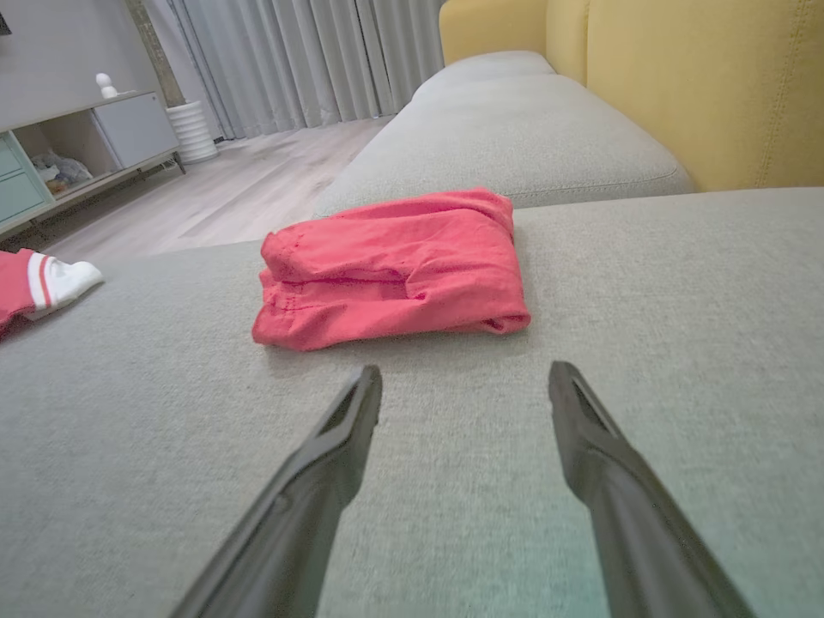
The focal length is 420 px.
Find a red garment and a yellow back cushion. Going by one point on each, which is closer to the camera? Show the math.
Red garment: at (400, 267), depth ≈ 21.9 cm
Yellow back cushion: at (792, 93), depth ≈ 43.6 cm
Compare the depths: 21.9 < 43.6
Closer to the camera: red garment
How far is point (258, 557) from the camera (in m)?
0.06
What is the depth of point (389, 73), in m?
3.21
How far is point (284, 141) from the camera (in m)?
3.10
